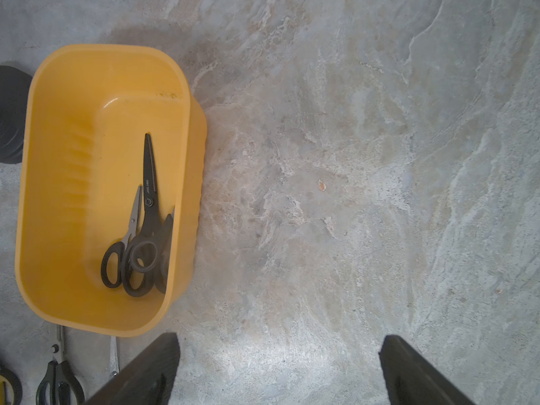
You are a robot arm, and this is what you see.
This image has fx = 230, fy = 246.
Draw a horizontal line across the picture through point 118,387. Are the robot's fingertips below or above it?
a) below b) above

b

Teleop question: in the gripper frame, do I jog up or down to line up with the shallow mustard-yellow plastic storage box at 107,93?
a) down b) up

b

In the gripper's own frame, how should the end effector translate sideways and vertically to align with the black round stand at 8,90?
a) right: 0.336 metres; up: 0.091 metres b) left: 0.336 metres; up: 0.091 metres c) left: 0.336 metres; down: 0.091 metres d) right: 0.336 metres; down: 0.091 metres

b

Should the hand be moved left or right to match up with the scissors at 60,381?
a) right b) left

b

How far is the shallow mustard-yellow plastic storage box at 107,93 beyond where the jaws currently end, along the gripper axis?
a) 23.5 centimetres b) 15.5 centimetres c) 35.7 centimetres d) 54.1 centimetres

a

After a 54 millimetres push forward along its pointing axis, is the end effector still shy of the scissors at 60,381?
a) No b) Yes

b

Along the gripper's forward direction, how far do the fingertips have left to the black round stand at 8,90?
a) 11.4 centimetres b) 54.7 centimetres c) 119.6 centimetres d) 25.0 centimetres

d

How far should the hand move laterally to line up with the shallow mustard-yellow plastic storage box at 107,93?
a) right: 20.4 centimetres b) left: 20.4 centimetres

b

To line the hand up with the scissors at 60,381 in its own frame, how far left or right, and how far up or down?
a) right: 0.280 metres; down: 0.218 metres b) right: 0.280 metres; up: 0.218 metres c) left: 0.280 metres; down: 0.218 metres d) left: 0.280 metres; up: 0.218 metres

c

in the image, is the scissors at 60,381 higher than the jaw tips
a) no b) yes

a

